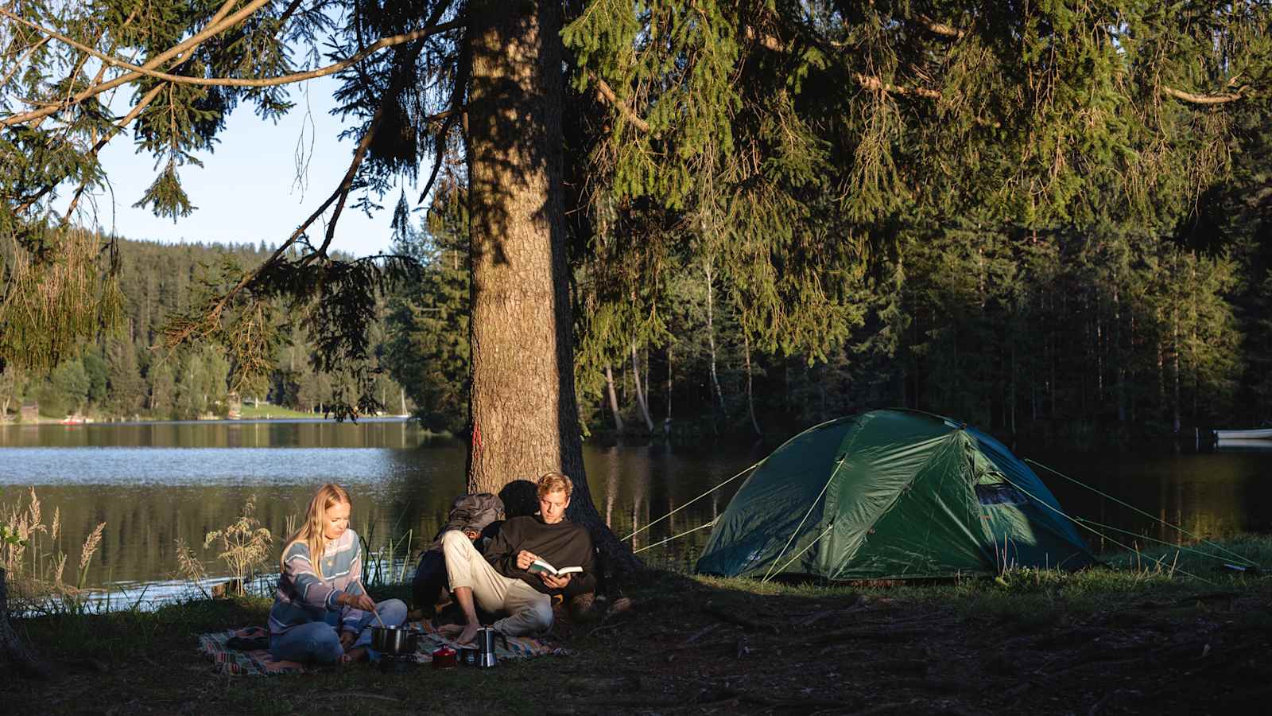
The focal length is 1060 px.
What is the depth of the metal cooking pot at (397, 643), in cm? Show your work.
Opposite edges: (371, 641), (416, 641)
Physical size across the line of sight ≈ 23.9 cm
Size in the image = 416 - 371 = 45 px
Distance from the camera = focal length * physical size / size in the image = 1060 * 23.9 / 45 = 563.0 cm
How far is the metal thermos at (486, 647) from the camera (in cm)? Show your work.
Opposite edges: (484, 627), (487, 667)
Physical size across the line of sight ≈ 22.2 cm
Size in the image = sqrt((487 - 484)^2 + (667 - 627)^2) = 40 px
Distance from the camera = focal length * physical size / size in the image = 1060 * 22.2 / 40 = 588.3 cm
